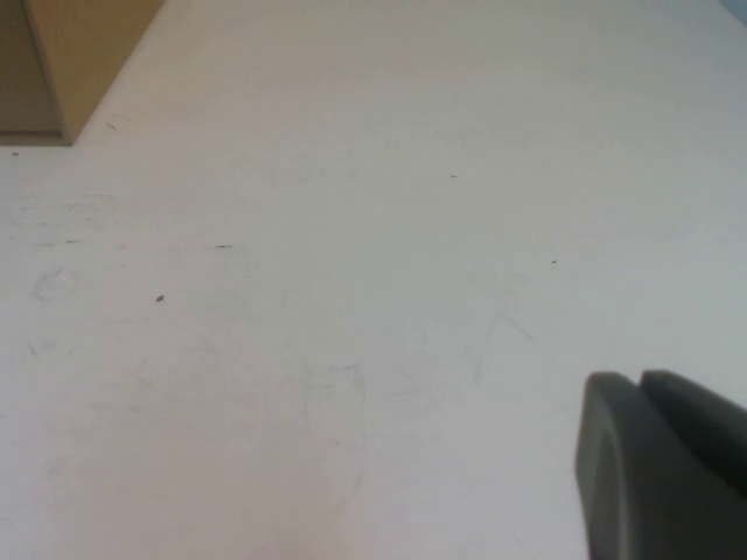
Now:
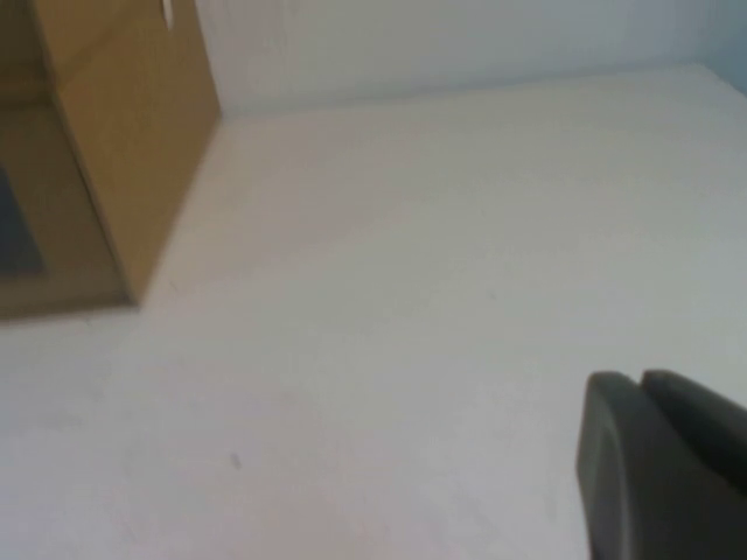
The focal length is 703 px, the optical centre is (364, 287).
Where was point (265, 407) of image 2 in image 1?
[204, 262]
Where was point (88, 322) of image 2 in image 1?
[15, 154]
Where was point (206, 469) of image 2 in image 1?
[136, 316]
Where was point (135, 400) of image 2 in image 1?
[64, 240]
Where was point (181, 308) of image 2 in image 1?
[120, 151]
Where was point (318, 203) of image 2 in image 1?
[278, 60]
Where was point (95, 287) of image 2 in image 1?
[25, 116]
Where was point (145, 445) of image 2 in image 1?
[71, 285]
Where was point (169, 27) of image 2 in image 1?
out of view
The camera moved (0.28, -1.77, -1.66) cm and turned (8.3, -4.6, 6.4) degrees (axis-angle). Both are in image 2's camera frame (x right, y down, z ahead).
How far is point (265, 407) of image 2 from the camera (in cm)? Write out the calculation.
Match in image 1: (204, 262)
Lens distortion: small
Corrected for the turn = (204, 262) rotated by (-8.3, 4.6, -6.4) degrees = (265, 378)
Disparity in y = 378 - 407 = -29 px
Pixels from centre = 378 - 287 = 91 px
Depth = (focal length × move down - pixels from centre × move ahead) / disparity = (703 × (-1.77) - 91 × (-1.66)) / (-29) = (-1244.31 - (-151.06)) / (-29) = -1093.25 / (-29) = 37.7 cm
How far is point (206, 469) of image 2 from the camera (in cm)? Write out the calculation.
Match in image 1: (136, 316)
Lens distortion: small
Corrected for the turn = (136, 316) rotated by (-8.3, 4.6, -6.4) degrees = (203, 440)
Disparity in y = 440 - 469 = -29 px
Pixels from centre = 440 - 287 = 153 px
Depth = (focal length × move down - pixels from centre × move ahead) / disparity = (703 × (-1.77) - 153 × (-1.66)) / (-29) = (-1244.31 - (-253.98)) / (-29) = -990.33 / (-29) = 34.1 cm
